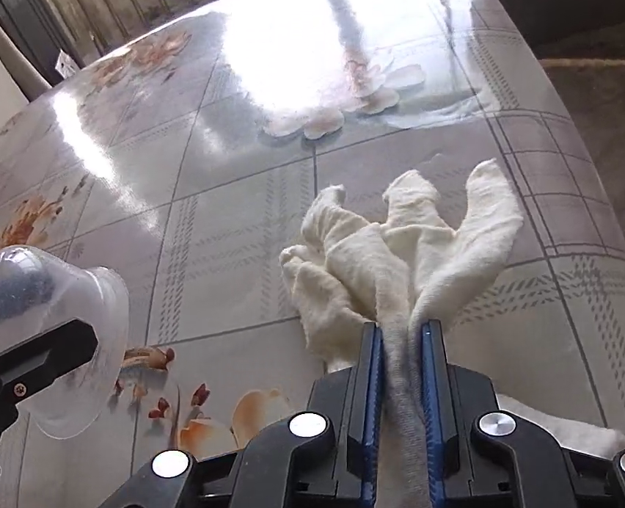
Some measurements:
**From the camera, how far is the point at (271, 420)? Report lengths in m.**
0.171 m

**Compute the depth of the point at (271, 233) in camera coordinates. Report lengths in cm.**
22.9 cm

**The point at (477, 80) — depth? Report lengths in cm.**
24.4 cm

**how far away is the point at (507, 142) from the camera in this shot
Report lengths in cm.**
20.9 cm

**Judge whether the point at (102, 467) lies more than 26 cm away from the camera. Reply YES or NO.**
NO

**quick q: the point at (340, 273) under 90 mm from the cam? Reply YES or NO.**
NO

